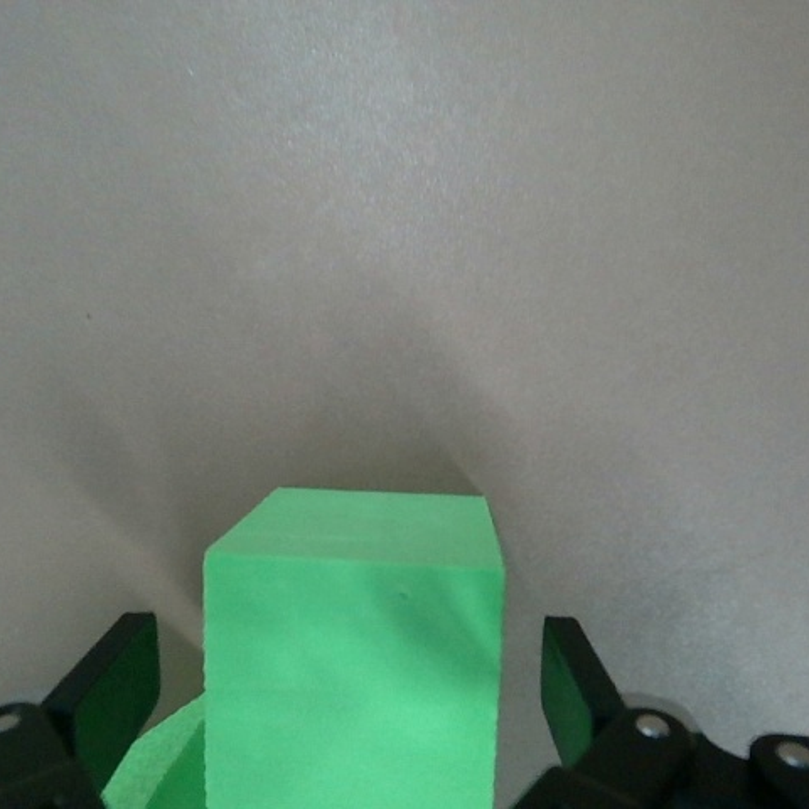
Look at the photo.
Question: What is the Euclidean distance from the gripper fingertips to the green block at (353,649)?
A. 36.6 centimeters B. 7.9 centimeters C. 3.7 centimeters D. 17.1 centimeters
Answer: C

